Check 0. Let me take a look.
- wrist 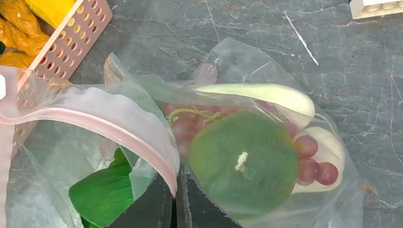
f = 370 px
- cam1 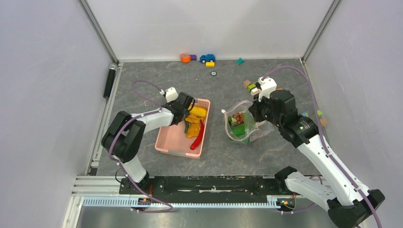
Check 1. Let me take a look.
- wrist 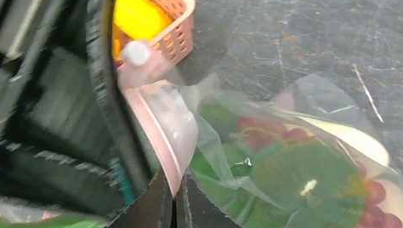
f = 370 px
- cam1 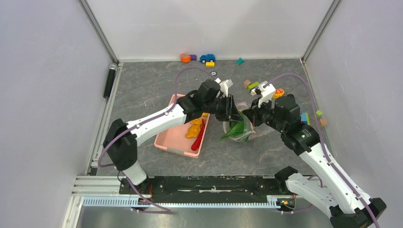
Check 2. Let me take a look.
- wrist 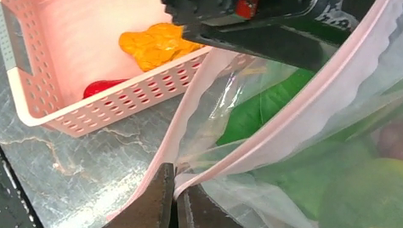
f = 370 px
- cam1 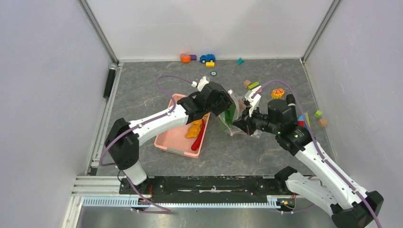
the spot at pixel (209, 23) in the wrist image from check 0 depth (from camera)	40.9 cm.
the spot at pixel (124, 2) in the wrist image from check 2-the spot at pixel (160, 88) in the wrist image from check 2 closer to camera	The spot at pixel (160, 88) in the wrist image from check 2.
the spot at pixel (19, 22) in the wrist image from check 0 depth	38.1 cm.
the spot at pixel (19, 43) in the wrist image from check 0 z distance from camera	38.5 cm.
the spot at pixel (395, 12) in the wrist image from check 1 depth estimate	43.0 cm.
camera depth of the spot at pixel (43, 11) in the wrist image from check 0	37.9 cm.
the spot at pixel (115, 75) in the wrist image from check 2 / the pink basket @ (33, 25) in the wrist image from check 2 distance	11.5 cm.
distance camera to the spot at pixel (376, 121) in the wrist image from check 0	38.2 cm.
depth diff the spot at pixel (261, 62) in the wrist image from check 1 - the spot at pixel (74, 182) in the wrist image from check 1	28.2 cm.
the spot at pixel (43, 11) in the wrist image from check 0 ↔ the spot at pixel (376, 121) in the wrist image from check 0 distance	36.1 cm.
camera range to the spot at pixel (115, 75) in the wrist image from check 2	40.4 cm.
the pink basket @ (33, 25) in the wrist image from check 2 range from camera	41.3 cm.
